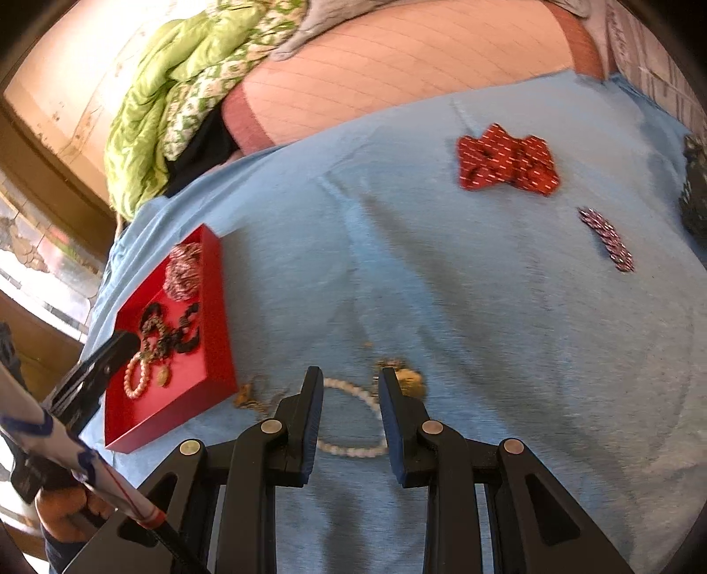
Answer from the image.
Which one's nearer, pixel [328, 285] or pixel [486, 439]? pixel [486, 439]
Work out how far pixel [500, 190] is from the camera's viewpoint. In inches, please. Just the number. 7.4
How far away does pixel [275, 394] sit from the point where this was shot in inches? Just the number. 7.4
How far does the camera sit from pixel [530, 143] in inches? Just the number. 6.2
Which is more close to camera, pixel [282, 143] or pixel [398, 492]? pixel [398, 492]
